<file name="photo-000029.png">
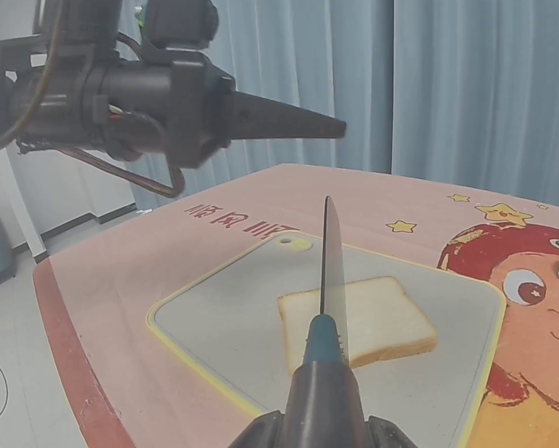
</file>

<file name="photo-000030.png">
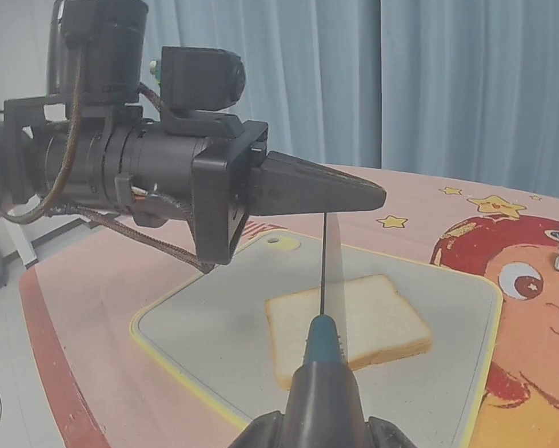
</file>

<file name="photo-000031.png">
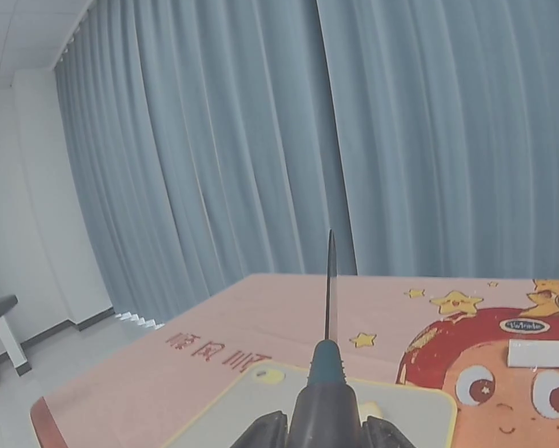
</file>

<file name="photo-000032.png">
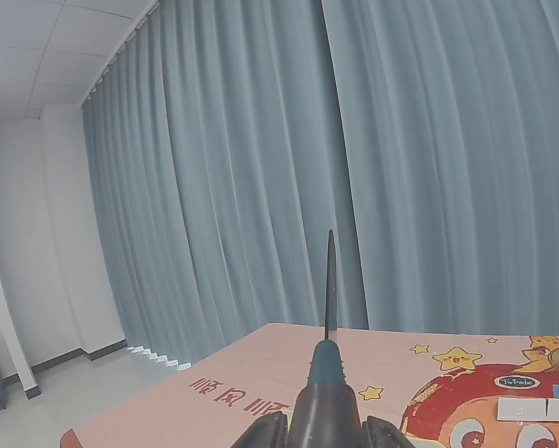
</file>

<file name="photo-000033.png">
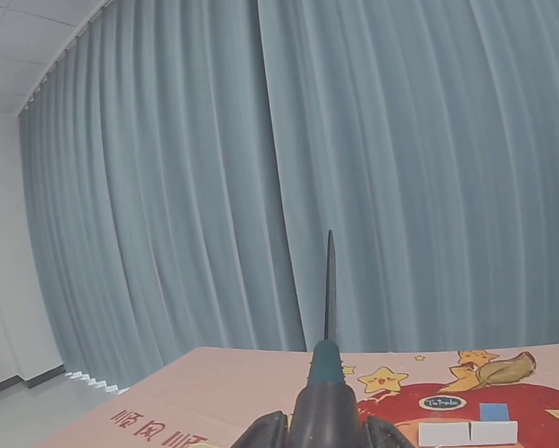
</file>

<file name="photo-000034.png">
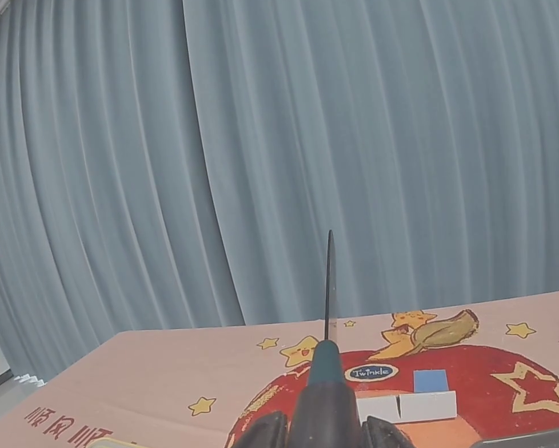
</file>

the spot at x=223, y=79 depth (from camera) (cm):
104.2
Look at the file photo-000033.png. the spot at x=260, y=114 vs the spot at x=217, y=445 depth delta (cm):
83.8
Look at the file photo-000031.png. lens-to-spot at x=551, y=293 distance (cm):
33.7
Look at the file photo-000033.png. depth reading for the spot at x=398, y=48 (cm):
92.9
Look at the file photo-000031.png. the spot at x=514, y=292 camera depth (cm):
37.9
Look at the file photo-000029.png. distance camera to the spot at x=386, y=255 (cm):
29.0
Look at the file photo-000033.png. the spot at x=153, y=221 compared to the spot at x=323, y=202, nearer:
spot at x=323, y=202
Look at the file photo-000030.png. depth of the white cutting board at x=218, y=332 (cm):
21.1
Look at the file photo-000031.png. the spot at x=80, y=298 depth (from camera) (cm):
296.7
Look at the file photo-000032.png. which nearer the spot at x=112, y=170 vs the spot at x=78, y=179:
spot at x=112, y=170
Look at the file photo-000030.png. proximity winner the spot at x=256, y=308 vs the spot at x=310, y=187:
spot at x=310, y=187
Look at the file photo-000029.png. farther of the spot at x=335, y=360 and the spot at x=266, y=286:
spot at x=266, y=286
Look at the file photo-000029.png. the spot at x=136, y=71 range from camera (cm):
15.4
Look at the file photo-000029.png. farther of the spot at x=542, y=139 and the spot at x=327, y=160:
spot at x=327, y=160
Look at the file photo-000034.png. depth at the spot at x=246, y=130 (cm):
103.4
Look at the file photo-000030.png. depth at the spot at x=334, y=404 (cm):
6.5
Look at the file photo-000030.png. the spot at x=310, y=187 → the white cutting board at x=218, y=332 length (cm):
12.8
